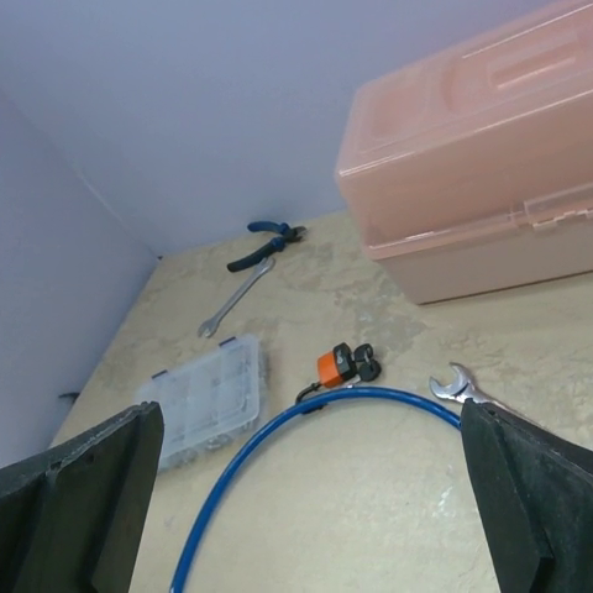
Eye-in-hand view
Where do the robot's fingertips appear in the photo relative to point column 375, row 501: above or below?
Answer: above
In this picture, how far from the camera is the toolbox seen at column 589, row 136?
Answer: approx. 0.444 metres
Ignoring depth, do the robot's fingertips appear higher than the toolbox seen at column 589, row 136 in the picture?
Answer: no
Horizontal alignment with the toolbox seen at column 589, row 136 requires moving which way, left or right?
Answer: right
